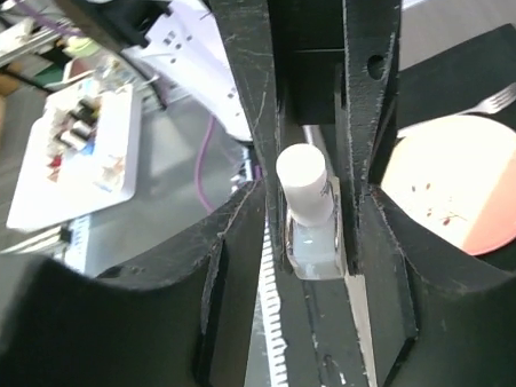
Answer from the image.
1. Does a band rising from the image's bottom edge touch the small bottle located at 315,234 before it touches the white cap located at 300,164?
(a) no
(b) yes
(b)
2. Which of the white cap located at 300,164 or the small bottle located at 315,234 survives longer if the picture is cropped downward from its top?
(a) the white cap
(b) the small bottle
(b)
